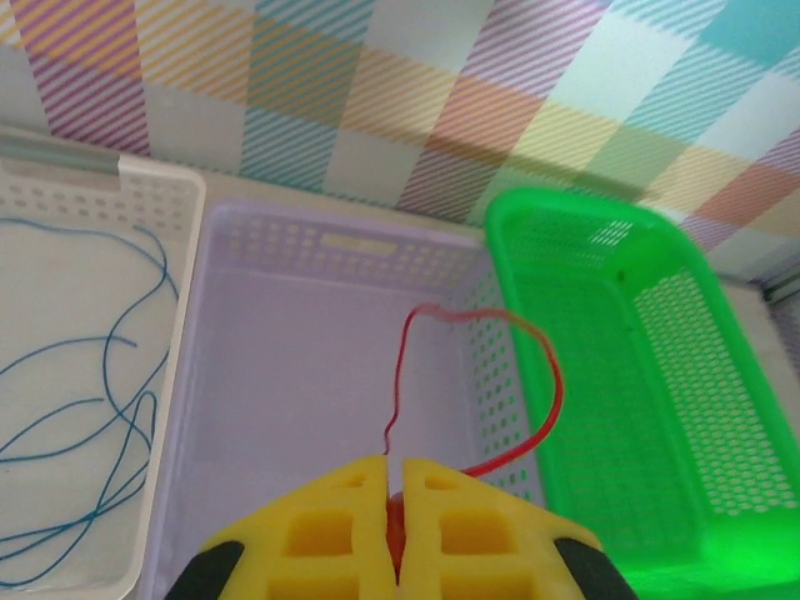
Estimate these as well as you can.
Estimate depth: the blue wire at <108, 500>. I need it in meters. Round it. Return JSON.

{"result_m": 0.32}

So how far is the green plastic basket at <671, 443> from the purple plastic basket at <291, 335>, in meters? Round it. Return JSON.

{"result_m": 0.40}

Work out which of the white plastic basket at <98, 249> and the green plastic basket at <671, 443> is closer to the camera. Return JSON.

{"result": "white plastic basket"}

